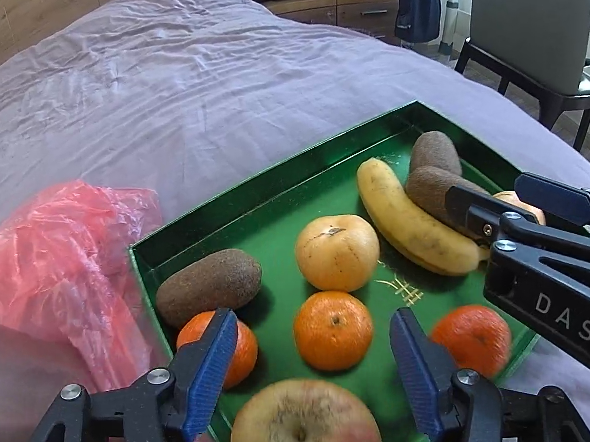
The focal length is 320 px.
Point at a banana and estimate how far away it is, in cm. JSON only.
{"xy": [418, 237], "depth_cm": 19.7}
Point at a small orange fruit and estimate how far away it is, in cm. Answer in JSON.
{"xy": [333, 325], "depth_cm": 15.9}
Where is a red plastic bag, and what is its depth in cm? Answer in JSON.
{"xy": [51, 275], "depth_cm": 16.8}
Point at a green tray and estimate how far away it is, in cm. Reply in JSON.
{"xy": [259, 217], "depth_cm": 24.7}
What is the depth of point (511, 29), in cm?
62.3
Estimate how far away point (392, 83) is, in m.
0.369
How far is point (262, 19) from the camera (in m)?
0.670
